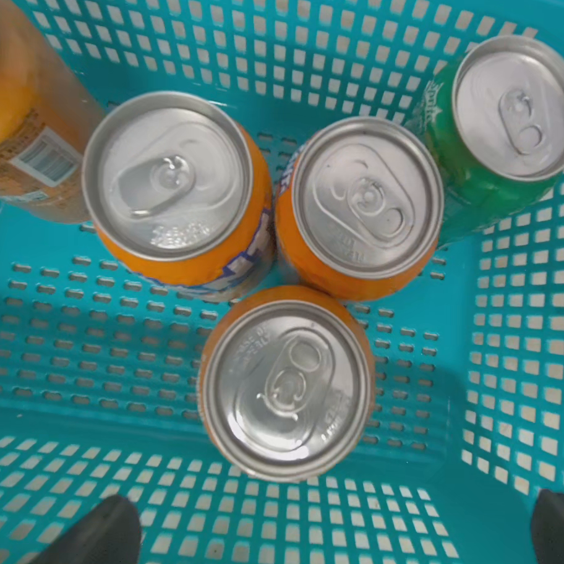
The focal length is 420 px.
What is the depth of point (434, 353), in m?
0.261
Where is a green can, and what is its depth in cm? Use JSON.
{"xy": [500, 119], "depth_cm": 16.0}
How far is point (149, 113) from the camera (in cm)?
14.2
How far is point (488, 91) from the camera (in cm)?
16.1
